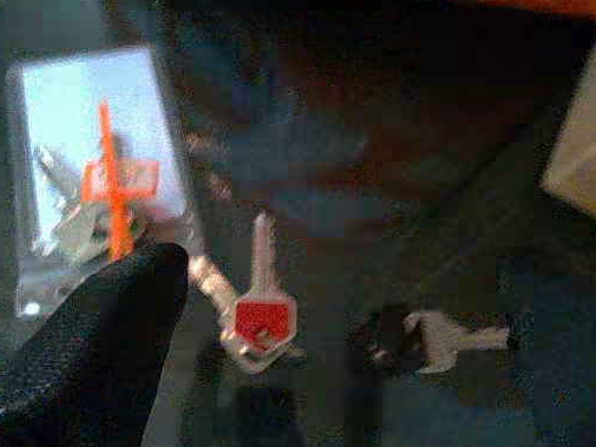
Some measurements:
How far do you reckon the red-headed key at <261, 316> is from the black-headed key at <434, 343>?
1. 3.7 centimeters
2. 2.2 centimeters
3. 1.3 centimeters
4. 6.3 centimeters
4
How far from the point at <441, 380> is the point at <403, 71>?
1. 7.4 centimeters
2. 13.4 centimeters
2
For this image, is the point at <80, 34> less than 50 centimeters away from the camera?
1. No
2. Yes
2
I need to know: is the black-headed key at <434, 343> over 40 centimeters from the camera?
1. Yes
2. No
2
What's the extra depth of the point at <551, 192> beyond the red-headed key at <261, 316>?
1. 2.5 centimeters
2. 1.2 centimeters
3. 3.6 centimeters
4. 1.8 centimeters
3
